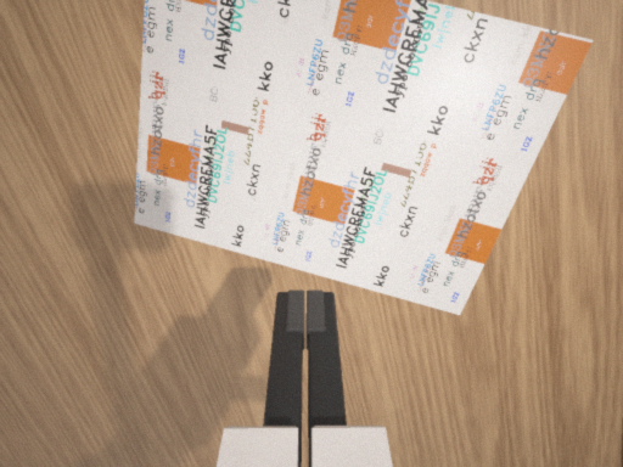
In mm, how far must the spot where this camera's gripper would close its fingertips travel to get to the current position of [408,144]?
145

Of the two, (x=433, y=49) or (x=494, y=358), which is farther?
(x=494, y=358)

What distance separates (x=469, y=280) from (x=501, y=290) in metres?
0.028

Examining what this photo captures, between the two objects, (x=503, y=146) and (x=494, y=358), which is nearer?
(x=503, y=146)

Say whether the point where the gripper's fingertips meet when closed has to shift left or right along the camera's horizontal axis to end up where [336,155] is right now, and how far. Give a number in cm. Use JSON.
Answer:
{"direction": "right", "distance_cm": 2.2}

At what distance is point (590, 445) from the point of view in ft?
0.958

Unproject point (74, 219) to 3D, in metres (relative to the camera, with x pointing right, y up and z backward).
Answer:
(-0.218, 0.013, -0.288)

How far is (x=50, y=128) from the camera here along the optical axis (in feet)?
0.861

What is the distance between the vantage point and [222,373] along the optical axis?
0.324 meters

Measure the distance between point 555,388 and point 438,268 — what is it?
15.9 cm

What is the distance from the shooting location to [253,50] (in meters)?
0.223

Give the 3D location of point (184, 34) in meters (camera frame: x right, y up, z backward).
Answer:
(-0.092, 0.144, -0.226)

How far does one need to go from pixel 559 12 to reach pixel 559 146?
3.23 inches

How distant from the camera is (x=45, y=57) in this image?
9.61 inches

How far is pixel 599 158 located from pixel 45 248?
0.469m

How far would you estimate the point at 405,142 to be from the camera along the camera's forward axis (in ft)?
0.752

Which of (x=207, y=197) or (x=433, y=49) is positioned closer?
(x=433, y=49)

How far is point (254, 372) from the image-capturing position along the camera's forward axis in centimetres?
31.7

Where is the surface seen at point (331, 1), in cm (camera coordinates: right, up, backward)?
(1.3, 15.4, -20.7)

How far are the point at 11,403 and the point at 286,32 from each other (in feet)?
1.711

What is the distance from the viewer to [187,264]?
11.30 inches

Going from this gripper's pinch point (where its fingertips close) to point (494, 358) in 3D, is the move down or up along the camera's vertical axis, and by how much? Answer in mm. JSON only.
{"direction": "down", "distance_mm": 78}

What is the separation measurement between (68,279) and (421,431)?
38.3 centimetres

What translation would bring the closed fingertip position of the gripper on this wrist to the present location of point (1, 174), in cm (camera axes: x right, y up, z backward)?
(-27.7, 8.6, -13.1)

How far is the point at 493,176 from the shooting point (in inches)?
9.00
